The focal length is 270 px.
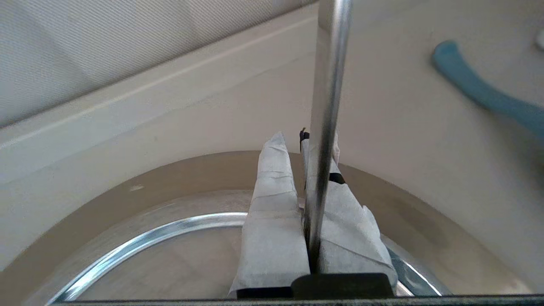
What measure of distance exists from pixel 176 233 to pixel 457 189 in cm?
15.9

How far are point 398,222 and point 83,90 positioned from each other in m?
0.22

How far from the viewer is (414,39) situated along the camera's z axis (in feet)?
0.69

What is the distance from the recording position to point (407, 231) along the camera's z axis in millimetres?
145

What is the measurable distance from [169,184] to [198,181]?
0.02m

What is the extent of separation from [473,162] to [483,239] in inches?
1.80

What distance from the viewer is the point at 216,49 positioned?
0.18 m

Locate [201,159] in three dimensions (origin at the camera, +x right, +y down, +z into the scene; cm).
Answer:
(-4.4, 0.3, 16.6)

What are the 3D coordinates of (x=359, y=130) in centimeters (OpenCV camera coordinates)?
(5.5, -1.5, 17.5)

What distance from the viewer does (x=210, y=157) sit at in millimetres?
167

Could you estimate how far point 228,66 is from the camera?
0.619ft

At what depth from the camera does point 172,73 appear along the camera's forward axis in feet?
0.58

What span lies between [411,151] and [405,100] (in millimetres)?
39

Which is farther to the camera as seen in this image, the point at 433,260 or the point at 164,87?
the point at 164,87

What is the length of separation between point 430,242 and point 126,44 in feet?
0.72

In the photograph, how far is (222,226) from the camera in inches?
5.75

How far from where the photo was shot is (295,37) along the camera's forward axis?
195 millimetres

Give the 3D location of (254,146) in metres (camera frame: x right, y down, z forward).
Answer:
(-0.012, -0.005, 0.170)

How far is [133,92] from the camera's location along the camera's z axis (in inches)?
6.85
